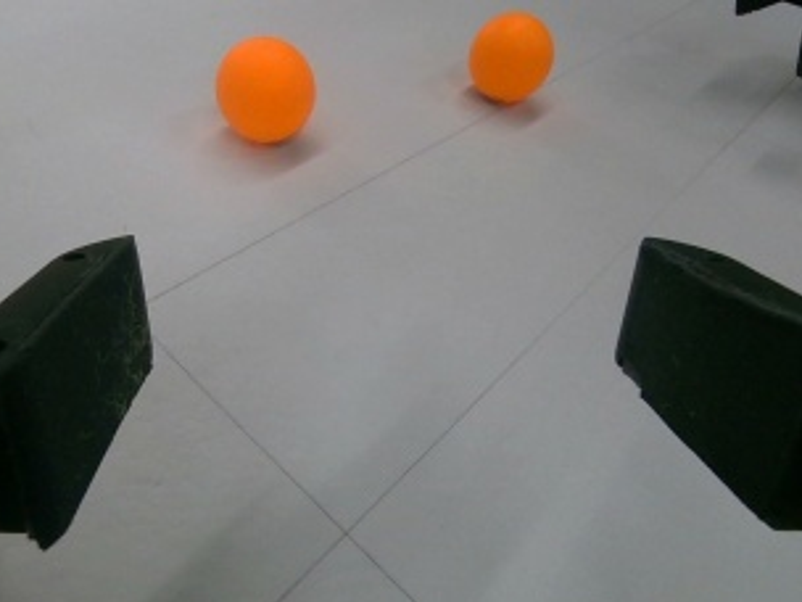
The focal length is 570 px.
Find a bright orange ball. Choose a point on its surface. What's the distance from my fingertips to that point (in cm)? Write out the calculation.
Where the fingertips would meet: at (373, 292), depth ≈ 10.8 cm
Bright orange ball: at (265, 75), depth ≈ 21.4 cm
Forward = object depth − fingertip depth = 21.4 − 10.8 = 10.6 cm
Right of the fingertips ≈ -3.6 cm
Down from the fingertips ≈ -8.6 cm
Distance = √(forward² + right² + down²) = √(10.6² + (-3.6)² + (-8.6)²) = 14.1 cm
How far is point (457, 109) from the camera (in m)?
0.281
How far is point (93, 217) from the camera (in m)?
0.198
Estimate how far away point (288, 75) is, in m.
0.217
